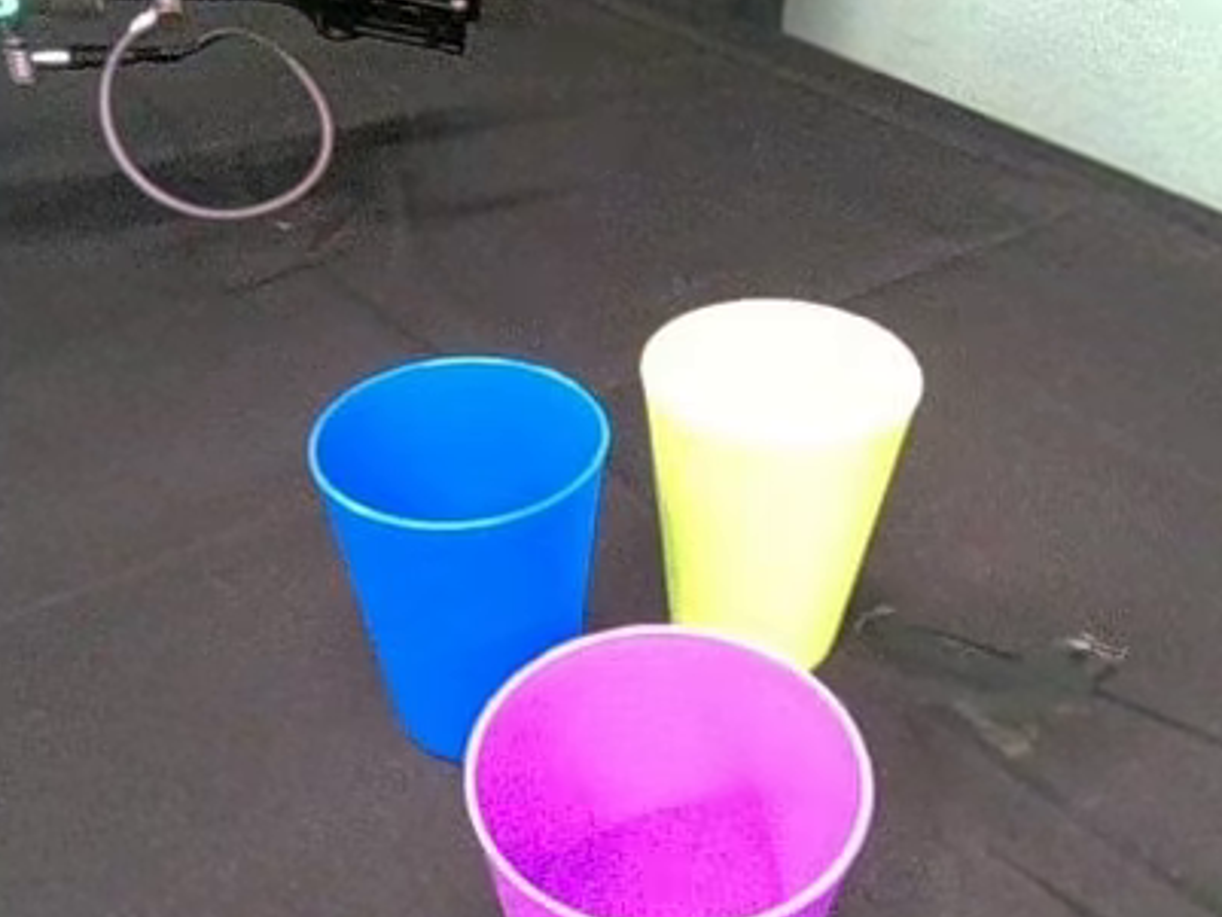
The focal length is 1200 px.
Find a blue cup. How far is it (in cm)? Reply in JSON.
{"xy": [455, 470], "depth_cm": 29.4}
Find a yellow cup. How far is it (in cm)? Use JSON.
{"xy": [766, 434], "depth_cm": 25.2}
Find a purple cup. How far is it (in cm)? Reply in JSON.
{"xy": [665, 778], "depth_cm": 23.5}
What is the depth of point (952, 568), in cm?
35.2
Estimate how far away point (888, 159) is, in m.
0.570
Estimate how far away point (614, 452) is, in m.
0.396
